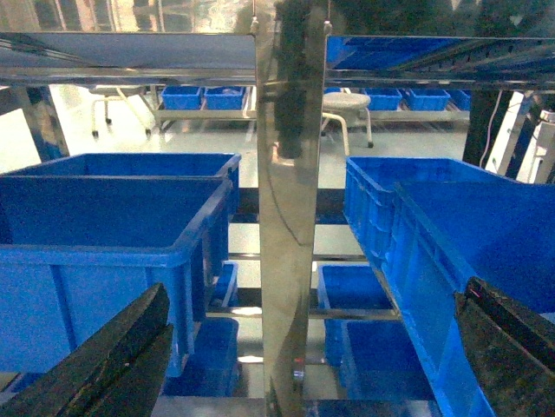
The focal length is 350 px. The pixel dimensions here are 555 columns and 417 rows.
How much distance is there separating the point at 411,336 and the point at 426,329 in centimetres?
4.2

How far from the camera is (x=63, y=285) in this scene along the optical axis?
36.4 cm

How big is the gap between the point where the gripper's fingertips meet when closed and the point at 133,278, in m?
0.312

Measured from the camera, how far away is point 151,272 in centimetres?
36.0

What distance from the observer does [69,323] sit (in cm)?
38.5

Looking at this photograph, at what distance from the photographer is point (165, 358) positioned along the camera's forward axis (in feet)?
0.318

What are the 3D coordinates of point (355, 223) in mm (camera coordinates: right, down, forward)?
(169, 17, 844)

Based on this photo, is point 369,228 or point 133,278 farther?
point 369,228

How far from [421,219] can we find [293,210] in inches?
11.13

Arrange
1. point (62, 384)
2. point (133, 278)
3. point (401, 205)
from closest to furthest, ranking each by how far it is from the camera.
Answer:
point (62, 384) < point (133, 278) < point (401, 205)

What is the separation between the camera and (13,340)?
0.398 m

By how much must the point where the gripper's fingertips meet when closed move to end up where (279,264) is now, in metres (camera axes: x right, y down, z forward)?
(-0.013, 0.012, 0.151)

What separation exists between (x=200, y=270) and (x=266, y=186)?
0.915 feet

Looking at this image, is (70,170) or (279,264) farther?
(70,170)

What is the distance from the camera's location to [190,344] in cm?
43.3

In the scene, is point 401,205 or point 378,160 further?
point 378,160

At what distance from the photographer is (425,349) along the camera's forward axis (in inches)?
17.33

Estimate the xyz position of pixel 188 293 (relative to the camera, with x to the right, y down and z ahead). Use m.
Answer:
(-0.110, 0.087, 0.397)

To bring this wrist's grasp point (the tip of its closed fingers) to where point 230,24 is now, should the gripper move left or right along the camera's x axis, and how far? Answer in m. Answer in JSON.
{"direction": "left", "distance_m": 0.036}

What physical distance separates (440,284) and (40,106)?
1038 millimetres

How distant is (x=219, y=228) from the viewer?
24.04 inches

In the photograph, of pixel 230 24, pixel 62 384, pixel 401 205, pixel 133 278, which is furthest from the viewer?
pixel 401 205

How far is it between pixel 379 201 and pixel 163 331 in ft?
1.921

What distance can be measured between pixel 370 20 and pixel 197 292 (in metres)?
0.385

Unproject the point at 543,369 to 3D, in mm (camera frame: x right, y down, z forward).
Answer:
(52, 31, 70)

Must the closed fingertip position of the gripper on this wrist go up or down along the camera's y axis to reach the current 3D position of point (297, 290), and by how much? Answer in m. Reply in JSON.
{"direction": "down", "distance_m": 0.033}

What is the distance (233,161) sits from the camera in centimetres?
90.3
